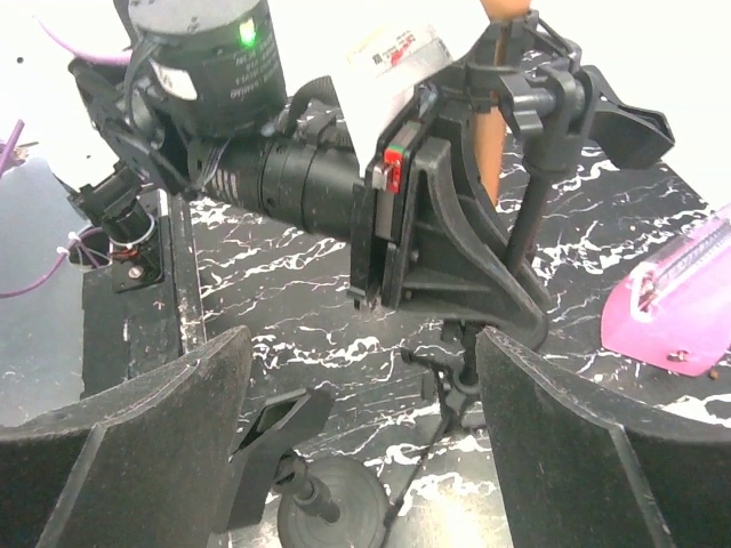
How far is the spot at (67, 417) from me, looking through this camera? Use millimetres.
74
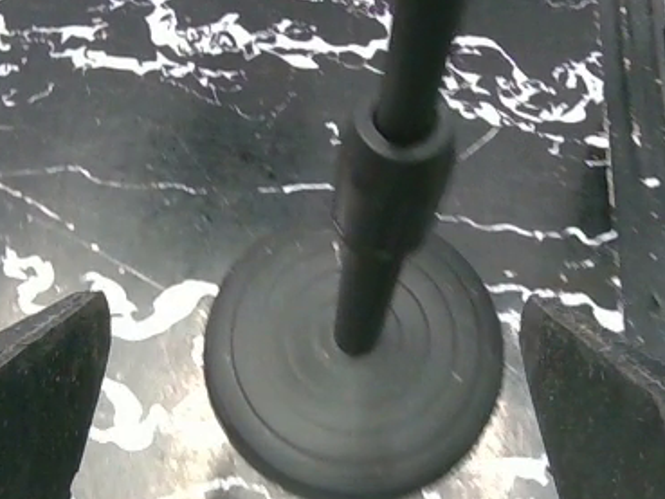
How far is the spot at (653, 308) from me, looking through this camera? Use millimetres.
283
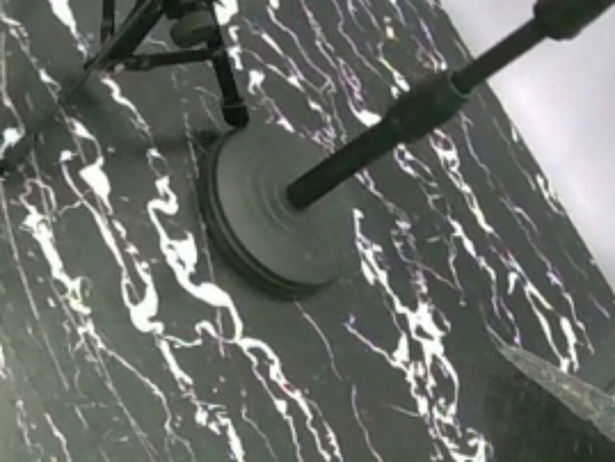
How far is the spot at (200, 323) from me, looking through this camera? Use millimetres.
471
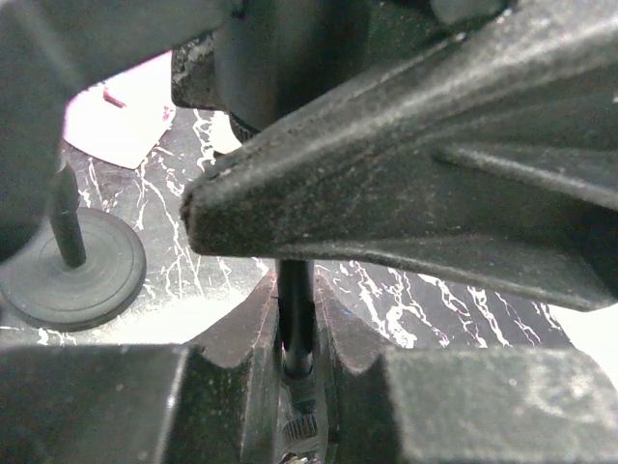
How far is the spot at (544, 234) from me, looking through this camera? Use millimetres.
73
